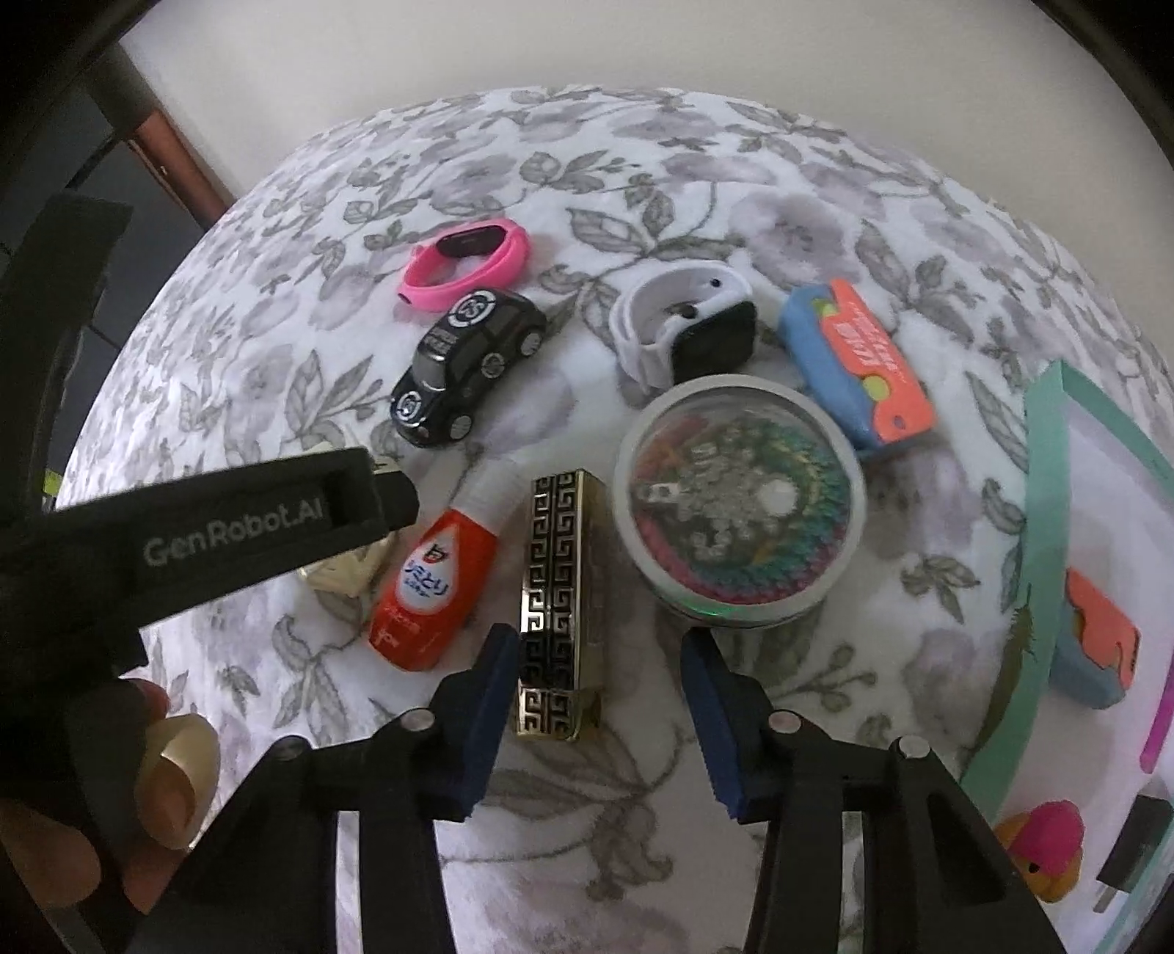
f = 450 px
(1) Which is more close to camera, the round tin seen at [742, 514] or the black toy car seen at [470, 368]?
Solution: the round tin
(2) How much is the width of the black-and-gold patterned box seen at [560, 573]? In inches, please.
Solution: 1.0 inches
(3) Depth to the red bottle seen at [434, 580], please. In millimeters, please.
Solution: 130 millimeters
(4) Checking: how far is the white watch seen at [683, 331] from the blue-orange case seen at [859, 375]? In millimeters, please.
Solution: 63 millimeters
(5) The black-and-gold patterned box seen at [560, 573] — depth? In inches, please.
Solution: 5.0 inches
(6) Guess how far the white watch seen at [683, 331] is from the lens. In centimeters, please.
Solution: 13.0 centimeters
